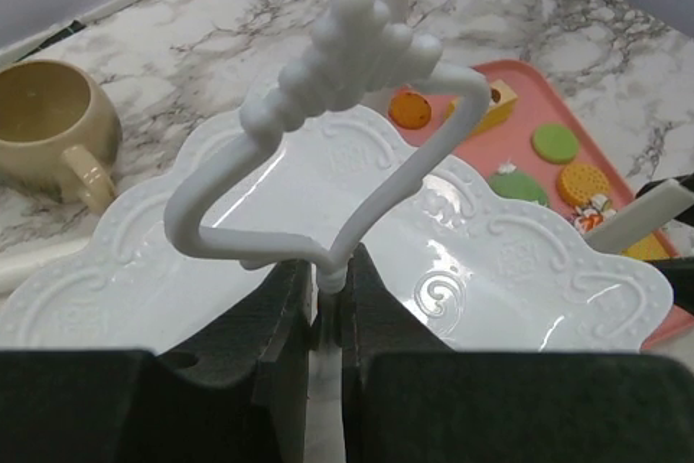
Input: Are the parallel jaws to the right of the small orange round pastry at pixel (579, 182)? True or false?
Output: false
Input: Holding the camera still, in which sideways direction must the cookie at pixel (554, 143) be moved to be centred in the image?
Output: left
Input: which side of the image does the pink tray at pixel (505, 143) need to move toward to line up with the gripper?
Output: left
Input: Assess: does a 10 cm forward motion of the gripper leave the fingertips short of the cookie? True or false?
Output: true
